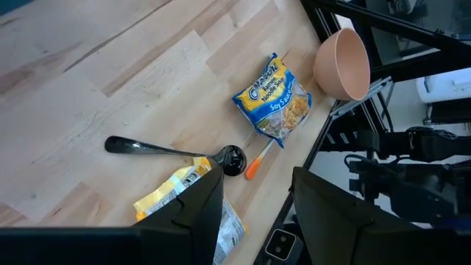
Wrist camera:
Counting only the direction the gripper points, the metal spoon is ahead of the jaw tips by 9 in.
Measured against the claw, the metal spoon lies left.
